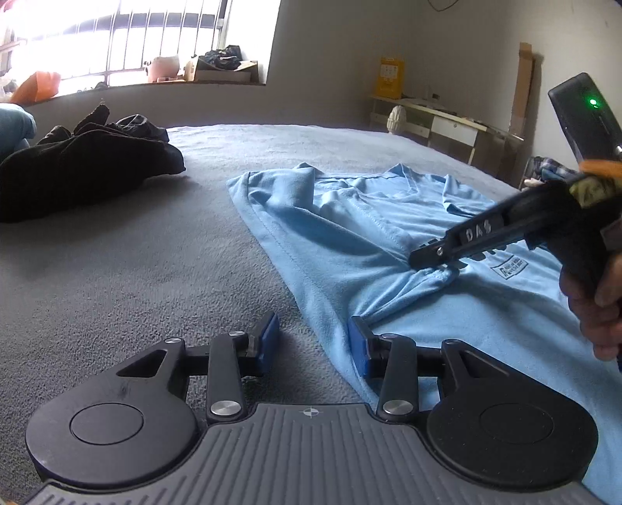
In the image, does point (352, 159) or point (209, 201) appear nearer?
point (209, 201)

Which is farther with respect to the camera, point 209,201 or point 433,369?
point 209,201

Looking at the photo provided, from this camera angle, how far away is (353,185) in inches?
14.81

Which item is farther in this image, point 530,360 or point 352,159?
point 352,159

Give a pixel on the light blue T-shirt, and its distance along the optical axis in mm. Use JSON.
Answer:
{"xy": [350, 233], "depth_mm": 223}

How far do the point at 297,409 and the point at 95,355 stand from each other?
12.3 centimetres

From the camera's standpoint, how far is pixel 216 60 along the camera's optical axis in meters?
1.250

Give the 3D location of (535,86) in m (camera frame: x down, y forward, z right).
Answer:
(-1.028, 1.133, 1.349)

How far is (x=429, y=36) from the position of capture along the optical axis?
153.4 cm

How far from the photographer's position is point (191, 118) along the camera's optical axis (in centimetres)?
119.2

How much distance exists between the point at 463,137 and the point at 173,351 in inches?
62.20

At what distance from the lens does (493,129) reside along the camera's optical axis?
1308 mm

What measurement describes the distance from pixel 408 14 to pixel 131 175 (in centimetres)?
216.5

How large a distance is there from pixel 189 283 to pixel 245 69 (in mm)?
1543

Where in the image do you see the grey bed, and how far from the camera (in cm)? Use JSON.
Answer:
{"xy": [156, 252], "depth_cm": 19.9}

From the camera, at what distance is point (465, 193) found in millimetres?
421

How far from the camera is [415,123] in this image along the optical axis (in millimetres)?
1465

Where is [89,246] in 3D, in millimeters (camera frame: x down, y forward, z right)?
(-8, 189, -184)

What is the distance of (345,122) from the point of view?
1.657 metres
